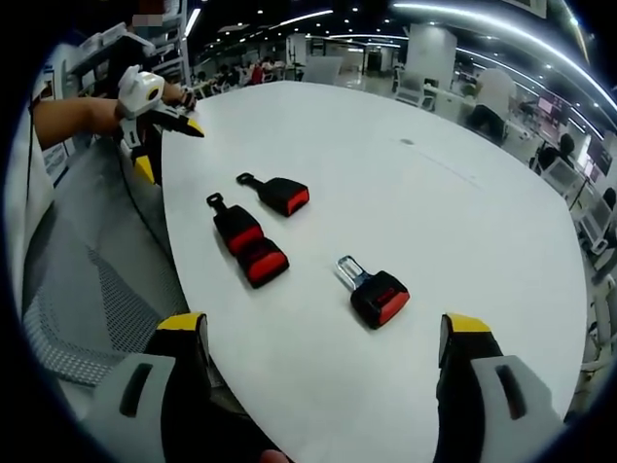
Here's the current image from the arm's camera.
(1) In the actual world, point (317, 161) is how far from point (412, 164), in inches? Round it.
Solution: 10
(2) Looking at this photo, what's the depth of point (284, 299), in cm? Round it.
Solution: 23
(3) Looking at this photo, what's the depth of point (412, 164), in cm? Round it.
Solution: 47
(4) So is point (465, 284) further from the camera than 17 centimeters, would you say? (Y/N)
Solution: Y
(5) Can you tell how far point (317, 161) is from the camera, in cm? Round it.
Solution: 45
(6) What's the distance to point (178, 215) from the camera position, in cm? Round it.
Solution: 33
